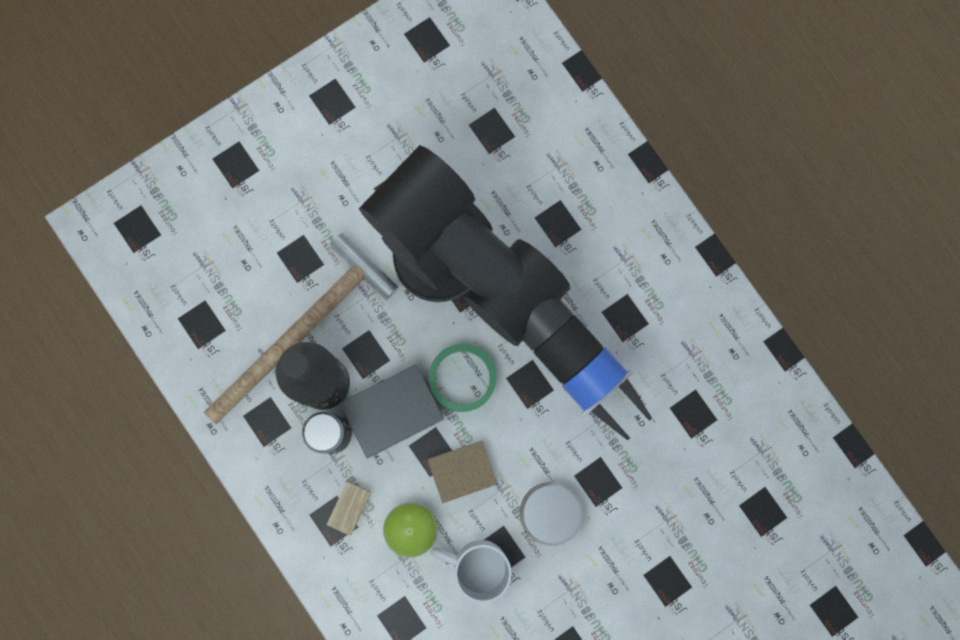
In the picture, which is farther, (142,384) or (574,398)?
(142,384)

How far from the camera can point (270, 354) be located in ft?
5.05

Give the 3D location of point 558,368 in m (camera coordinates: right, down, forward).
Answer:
(0.101, 0.062, 1.442)

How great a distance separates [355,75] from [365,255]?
26.9 centimetres

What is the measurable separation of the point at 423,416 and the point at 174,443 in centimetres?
113.9

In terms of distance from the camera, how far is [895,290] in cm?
256.4

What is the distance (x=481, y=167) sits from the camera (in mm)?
1608

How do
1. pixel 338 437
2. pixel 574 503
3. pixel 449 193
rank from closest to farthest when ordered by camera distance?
1. pixel 449 193
2. pixel 338 437
3. pixel 574 503

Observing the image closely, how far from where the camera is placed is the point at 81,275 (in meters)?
2.51

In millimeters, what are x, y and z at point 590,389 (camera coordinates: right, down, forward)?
(141, 89, 1431)

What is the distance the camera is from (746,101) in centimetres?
260.9

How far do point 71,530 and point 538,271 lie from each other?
4.902 ft

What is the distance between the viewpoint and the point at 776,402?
158.0 centimetres

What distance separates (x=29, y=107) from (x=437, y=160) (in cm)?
161.4

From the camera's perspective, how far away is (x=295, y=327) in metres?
1.55

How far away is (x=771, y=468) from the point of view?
1.57m

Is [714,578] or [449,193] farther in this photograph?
[714,578]

